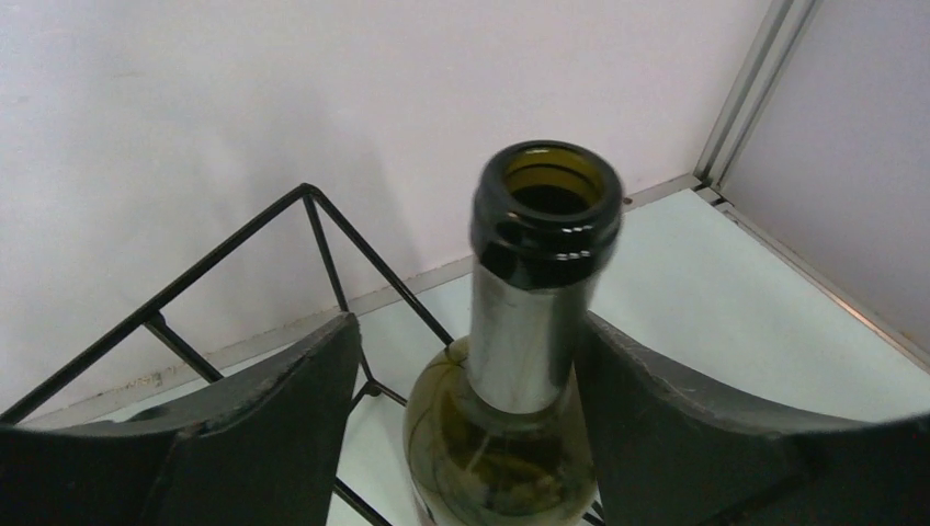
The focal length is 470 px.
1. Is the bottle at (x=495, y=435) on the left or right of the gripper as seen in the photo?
right
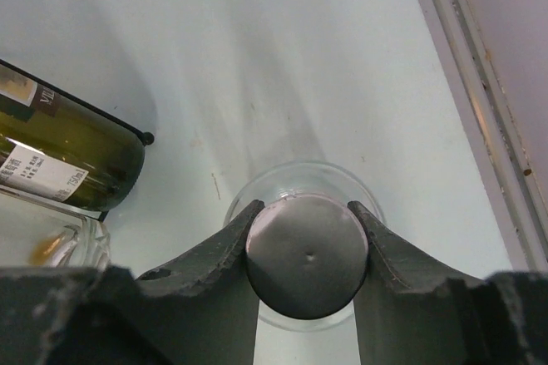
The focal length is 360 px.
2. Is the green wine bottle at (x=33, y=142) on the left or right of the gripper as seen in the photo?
left
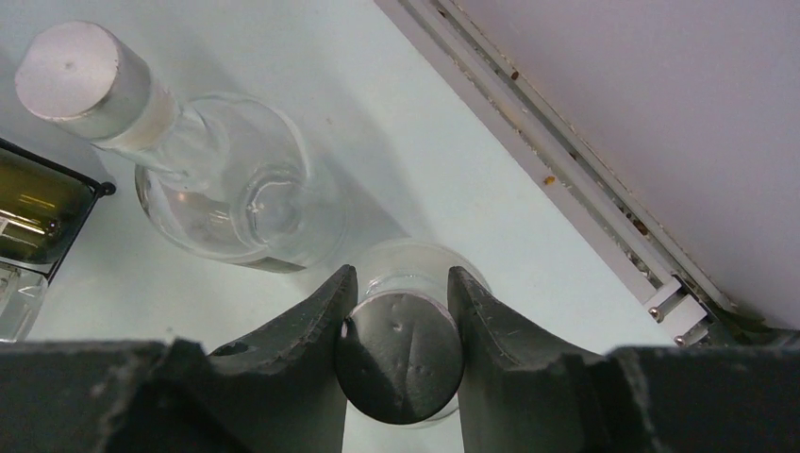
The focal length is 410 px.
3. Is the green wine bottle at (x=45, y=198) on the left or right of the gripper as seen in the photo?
left
